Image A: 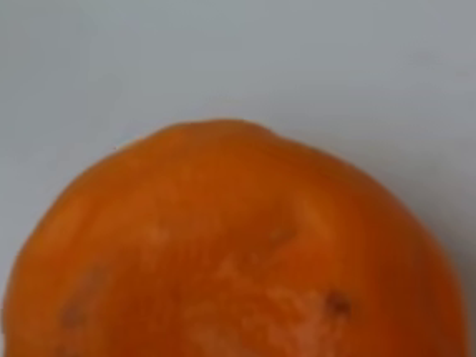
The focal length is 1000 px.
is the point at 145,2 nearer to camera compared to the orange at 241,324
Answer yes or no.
No
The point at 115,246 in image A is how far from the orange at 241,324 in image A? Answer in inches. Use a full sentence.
A straight line from the orange at 241,324 in image A to the point at 115,246 in image A would be 0.8 inches long.
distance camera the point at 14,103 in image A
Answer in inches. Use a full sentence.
From the lens, the point at 14,103 in image A is about 8.1 inches away.
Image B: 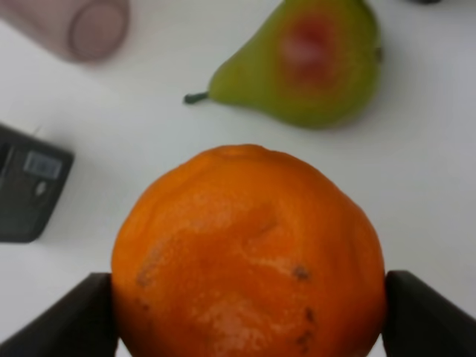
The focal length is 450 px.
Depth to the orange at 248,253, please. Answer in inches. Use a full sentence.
Relative to the camera, the orange at 248,253 sits at a depth of 3.7 inches.
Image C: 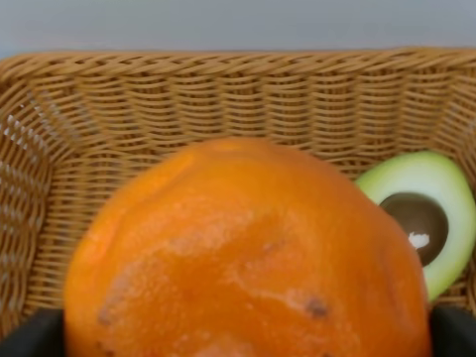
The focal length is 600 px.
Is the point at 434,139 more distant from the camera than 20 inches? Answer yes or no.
No
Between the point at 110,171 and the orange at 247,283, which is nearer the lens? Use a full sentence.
Between the point at 110,171 and the orange at 247,283, the nearer to the camera turns out to be the orange at 247,283.
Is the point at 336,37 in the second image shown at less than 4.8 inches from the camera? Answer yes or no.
No
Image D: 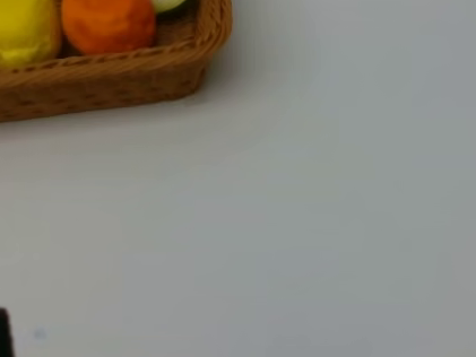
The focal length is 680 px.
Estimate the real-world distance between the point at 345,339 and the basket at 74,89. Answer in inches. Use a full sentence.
The distance of the point at 345,339 from the basket at 74,89 is about 10.7 inches.
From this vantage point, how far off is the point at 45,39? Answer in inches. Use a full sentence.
The image puts the point at 45,39 at a depth of 21.1 inches.
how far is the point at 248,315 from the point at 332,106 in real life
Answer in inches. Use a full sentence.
In the real scene, the point at 332,106 and the point at 248,315 are separated by 7.5 inches, point to point.
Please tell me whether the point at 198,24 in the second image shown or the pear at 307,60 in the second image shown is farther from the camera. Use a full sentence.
Of the pair the point at 198,24 in the second image shown and the pear at 307,60 in the second image shown, the one farther out is the point at 198,24 in the second image shown.
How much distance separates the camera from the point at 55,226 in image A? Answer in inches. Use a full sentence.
Along the camera's viewing axis, the point at 55,226 in image A is 6.0 inches out.
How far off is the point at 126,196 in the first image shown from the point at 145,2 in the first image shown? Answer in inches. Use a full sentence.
The point at 145,2 in the first image shown and the point at 126,196 in the first image shown are 2.8 inches apart.
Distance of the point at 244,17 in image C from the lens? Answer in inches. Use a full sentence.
The distance between the lens and the point at 244,17 in image C is 11.8 inches.
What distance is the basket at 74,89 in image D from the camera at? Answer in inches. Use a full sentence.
The basket at 74,89 in image D is at a depth of 20.3 inches.
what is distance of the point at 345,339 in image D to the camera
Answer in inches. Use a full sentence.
The camera is separated from the point at 345,339 in image D by 15.7 inches.
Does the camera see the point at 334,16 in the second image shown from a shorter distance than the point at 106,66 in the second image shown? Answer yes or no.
Yes
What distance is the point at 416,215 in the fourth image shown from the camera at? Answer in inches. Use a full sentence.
The image puts the point at 416,215 in the fourth image shown at a depth of 17.8 inches.
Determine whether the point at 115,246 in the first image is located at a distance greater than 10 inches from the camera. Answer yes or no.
No
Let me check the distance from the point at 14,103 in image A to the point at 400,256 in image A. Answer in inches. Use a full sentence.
The real-world distance between the point at 14,103 in image A and the point at 400,256 in image A is approximately 3.8 inches.
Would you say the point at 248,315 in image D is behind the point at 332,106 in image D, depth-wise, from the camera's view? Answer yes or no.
No
